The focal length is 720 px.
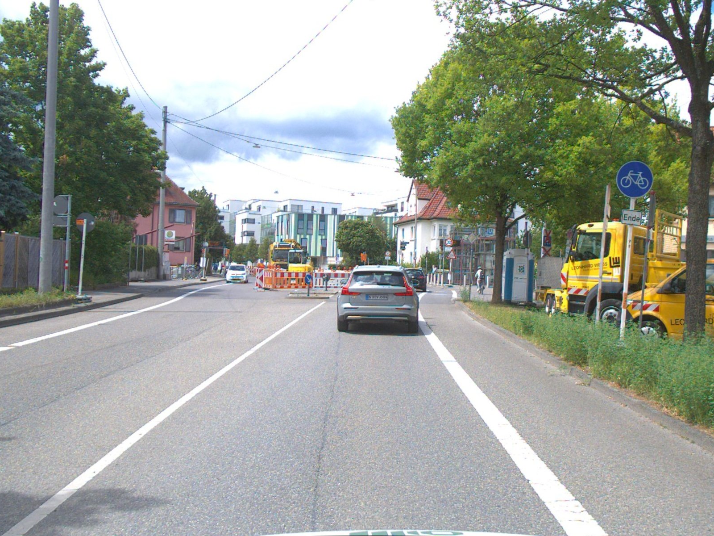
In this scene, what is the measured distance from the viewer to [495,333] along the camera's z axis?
16.4 meters

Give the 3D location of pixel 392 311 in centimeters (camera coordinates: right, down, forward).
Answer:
(76, 87, 1528)

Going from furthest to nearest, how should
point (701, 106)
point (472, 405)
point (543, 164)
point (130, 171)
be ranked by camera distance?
point (130, 171), point (543, 164), point (701, 106), point (472, 405)

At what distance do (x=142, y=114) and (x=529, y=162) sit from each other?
2109 centimetres

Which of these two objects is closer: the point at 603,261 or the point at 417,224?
the point at 603,261

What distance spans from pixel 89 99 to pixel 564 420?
1140 inches

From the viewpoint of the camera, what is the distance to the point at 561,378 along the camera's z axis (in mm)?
9885

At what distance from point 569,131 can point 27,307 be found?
18626mm

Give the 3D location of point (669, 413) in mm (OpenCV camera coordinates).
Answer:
(3120, 1387, 7148)

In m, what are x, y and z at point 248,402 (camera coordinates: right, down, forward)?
(-1.19, 1.41, 7.92)

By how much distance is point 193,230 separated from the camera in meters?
78.8

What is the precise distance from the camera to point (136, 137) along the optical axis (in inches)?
1339

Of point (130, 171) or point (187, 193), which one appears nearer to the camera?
point (130, 171)

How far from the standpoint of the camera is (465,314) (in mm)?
22698

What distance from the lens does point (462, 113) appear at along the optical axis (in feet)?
87.6

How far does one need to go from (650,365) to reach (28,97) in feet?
93.4

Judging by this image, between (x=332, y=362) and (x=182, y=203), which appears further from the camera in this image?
(x=182, y=203)

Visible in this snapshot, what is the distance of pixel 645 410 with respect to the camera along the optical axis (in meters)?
7.73

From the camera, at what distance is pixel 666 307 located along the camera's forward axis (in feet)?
46.2

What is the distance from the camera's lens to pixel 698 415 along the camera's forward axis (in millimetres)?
6794

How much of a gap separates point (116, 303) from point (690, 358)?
828 inches

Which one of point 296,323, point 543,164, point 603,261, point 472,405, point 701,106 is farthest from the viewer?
point 543,164

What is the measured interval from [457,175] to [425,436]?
855 inches
